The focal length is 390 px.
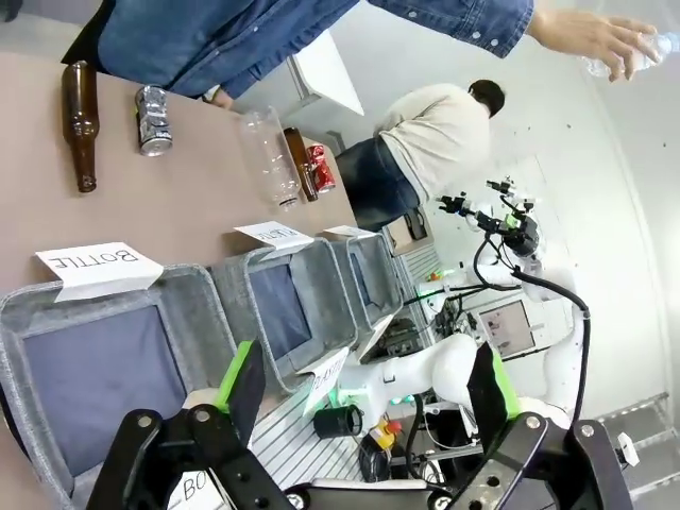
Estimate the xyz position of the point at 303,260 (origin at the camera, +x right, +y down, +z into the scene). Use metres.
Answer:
(-0.075, 0.000, 0.786)

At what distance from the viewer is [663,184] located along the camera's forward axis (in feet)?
7.941

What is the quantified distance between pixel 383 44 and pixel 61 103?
2.617 m

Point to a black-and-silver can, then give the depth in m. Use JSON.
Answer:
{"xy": [153, 120], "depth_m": 0.524}

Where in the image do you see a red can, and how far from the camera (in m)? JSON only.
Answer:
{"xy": [319, 167], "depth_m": 1.033}

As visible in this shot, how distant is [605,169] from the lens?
2659mm

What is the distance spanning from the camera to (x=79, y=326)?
0.375m

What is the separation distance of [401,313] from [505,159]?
5.890 ft

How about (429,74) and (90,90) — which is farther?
(429,74)

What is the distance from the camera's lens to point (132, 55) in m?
0.563

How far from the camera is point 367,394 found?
1.014 metres

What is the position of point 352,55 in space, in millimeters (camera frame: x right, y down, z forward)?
(93, -1532, 2611)

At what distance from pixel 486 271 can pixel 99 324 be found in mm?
1903

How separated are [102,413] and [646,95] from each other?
391.0 centimetres

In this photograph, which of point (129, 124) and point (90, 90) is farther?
point (129, 124)

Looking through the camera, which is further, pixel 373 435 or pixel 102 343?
pixel 373 435

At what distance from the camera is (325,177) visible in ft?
3.392

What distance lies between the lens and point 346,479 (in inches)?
37.58

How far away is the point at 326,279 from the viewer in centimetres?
79.5
